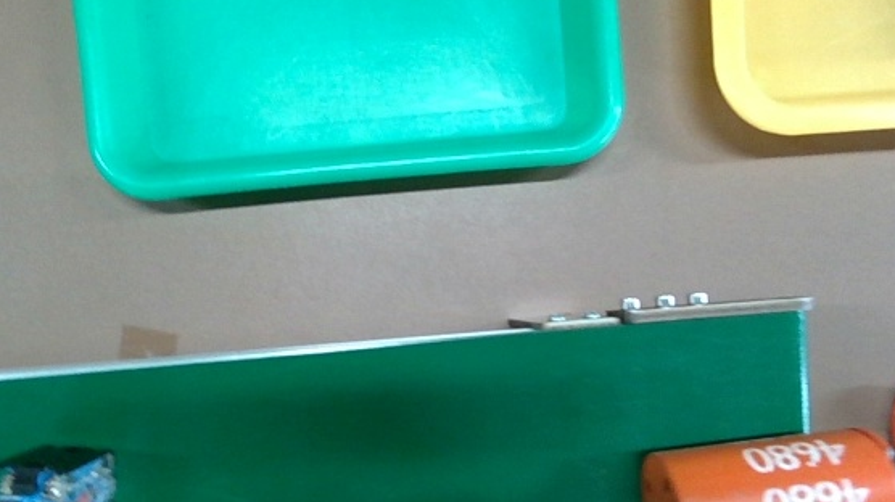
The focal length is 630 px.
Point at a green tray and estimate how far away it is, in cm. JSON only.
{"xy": [251, 61], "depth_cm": 31.3}
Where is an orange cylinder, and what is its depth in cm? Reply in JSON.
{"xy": [787, 499], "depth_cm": 22.5}
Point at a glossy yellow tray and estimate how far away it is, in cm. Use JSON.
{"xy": [816, 16], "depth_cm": 31.1}
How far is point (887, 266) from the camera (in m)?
0.319
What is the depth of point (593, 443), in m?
0.255
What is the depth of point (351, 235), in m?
0.319
